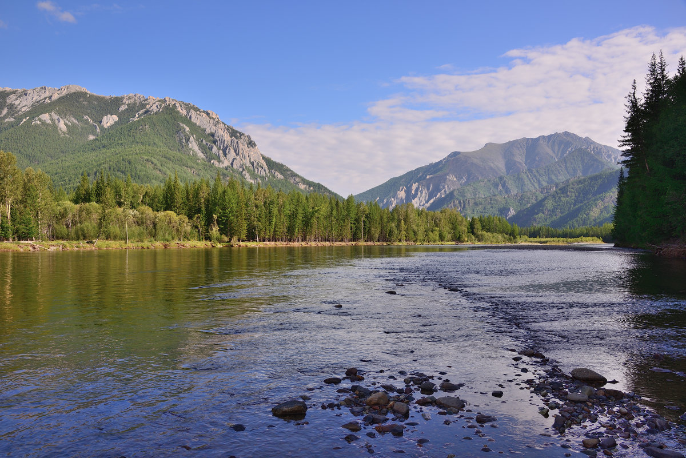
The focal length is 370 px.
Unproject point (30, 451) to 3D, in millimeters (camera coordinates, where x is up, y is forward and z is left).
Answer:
(-4877, 8133, 6846)

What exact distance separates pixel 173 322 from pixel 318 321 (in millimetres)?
8158

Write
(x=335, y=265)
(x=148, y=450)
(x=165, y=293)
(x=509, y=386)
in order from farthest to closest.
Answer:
(x=335, y=265)
(x=165, y=293)
(x=509, y=386)
(x=148, y=450)

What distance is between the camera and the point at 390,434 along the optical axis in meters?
9.18

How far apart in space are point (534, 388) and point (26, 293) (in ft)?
117

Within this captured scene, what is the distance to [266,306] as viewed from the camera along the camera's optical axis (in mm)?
26703

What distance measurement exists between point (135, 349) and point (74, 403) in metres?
5.25

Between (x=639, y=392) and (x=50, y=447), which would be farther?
(x=639, y=392)

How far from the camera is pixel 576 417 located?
32.7 feet

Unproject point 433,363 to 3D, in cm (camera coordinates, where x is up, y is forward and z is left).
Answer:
(-528, 1455, -355)

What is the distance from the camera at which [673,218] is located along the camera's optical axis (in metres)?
55.8

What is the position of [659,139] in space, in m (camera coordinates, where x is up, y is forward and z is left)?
(14.72, 61.00, -51.91)

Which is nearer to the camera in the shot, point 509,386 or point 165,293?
point 509,386

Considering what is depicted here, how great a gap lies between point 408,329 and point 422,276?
95.2ft

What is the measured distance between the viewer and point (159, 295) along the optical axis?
97.3 ft

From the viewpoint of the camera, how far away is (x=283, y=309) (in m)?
25.8

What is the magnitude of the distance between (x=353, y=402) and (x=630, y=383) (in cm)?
938

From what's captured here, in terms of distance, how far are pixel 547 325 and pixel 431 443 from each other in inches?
635

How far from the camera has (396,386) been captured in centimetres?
1218

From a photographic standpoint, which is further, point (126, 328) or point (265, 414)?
point (126, 328)

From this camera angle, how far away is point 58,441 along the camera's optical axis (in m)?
8.56

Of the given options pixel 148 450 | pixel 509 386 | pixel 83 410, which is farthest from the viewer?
pixel 509 386

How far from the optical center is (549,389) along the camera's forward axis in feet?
39.2
